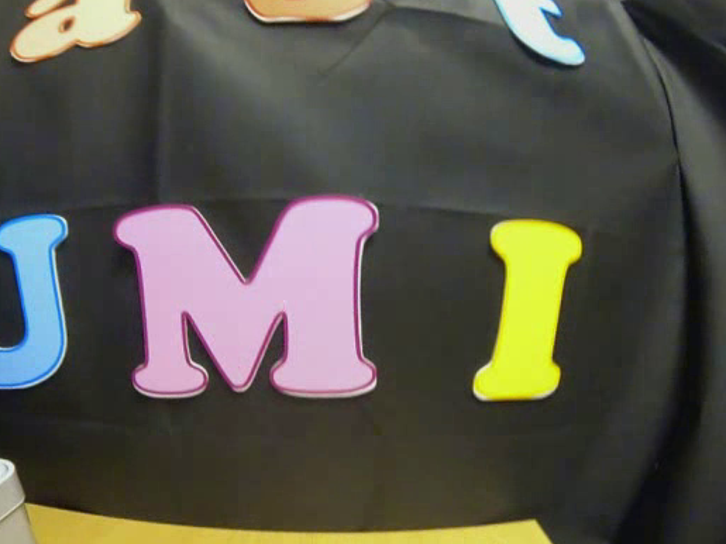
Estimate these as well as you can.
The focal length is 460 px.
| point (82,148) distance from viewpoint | 62.1 cm |
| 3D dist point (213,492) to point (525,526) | 65.9 cm |
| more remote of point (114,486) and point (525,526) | point (525,526) |
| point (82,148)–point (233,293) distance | 38.3 cm |
